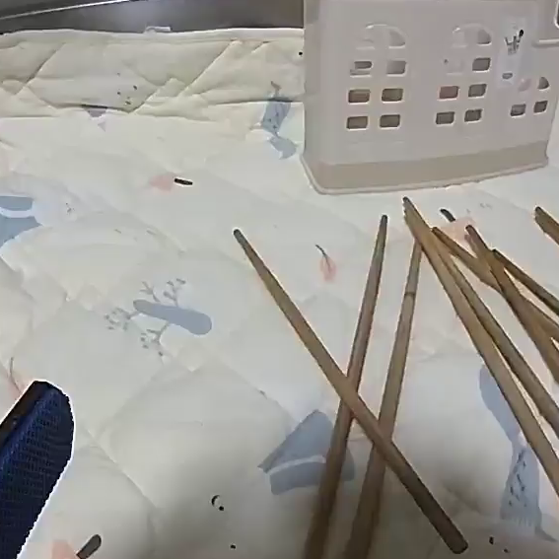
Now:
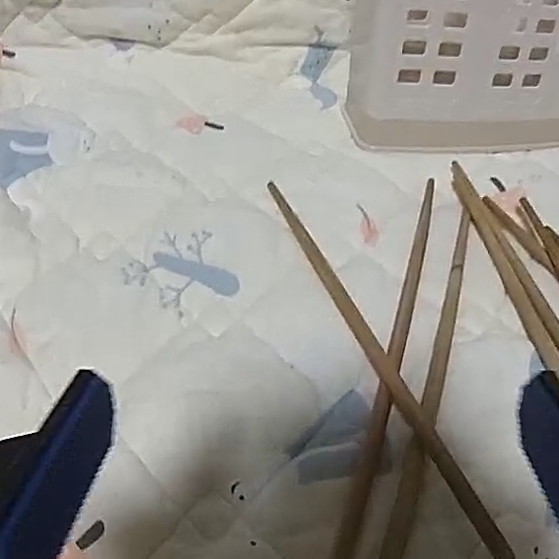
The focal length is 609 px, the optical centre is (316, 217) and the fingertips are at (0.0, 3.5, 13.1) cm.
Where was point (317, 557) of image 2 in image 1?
[290, 556]
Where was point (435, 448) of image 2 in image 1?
[392, 456]
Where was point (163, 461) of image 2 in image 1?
[151, 481]
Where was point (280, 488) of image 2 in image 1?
[255, 498]
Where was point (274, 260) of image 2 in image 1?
[243, 301]
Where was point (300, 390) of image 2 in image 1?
[270, 413]
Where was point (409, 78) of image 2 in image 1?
[357, 124]
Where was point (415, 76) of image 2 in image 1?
[363, 122]
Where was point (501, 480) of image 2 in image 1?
[455, 481]
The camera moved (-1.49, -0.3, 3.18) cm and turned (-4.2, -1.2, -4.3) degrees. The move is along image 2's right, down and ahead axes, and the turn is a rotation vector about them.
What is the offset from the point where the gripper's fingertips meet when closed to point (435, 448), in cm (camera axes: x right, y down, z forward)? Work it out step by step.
Same point in image 1: (392, 456)
Lens distortion: too large to triangulate
Estimated depth ≈ 22.6 cm
Right of the camera ≈ 4.7 cm
Down from the camera ≈ 9.2 cm
From the fingertips = (right, down, depth) - fingertips = (4.7, 9.2, 22.6) - (0.0, 3.5, 13.1) = (4.7, 5.7, 9.5) cm
Between the fingers? no
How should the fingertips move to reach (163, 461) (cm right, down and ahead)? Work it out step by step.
Same point in image 1: (151, 481)
Lens distortion: too large to triangulate
Estimated depth ≈ 21.5 cm
Right of the camera ≈ -5.9 cm
Down from the camera ≈ 9.4 cm
From the fingertips = (right, down, depth) - fingertips = (-5.9, 9.4, 21.5) - (0.0, 3.5, 13.1) = (-5.9, 5.9, 8.4) cm
Between the fingers? no
